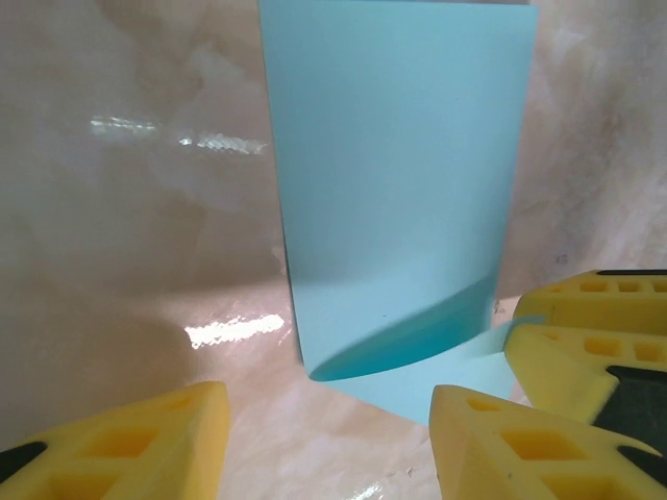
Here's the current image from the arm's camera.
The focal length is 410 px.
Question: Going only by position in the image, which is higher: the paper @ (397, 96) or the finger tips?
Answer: The paper @ (397, 96)

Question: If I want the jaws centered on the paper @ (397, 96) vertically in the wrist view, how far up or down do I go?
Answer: Up 6.2 centimeters

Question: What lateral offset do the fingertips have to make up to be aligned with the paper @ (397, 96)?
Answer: Right 1.8 centimeters

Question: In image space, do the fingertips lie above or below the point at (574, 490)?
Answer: Above

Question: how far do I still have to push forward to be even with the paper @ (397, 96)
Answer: About 4.8 centimeters

